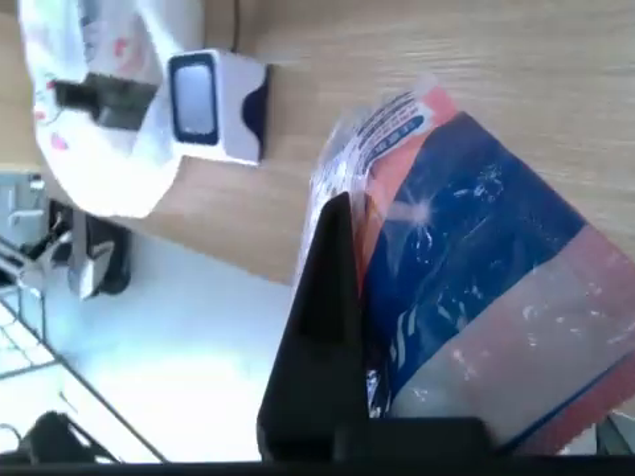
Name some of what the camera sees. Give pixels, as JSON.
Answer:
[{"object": "packet", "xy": [504, 304]}]

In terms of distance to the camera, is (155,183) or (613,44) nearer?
(613,44)

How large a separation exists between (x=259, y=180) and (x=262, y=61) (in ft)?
0.412

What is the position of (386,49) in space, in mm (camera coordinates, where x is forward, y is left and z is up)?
(350, -58, 156)

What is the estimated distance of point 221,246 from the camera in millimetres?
498

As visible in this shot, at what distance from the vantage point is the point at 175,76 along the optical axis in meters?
0.452

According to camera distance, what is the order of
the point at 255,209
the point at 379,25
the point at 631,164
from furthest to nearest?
the point at 255,209 > the point at 379,25 > the point at 631,164

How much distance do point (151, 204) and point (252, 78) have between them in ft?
0.829

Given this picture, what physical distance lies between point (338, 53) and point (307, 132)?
0.076 meters

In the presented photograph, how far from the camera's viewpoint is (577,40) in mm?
260

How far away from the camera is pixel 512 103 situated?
11.27 inches

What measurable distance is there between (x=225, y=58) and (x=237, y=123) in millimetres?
61

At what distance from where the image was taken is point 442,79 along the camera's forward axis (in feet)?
1.047

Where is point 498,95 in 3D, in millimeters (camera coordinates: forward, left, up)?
(293, -126, 99)

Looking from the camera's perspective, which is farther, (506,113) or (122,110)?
(122,110)

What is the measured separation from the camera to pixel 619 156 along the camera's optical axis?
248mm

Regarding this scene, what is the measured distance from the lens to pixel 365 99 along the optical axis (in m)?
0.365

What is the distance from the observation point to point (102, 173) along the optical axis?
22.27 inches
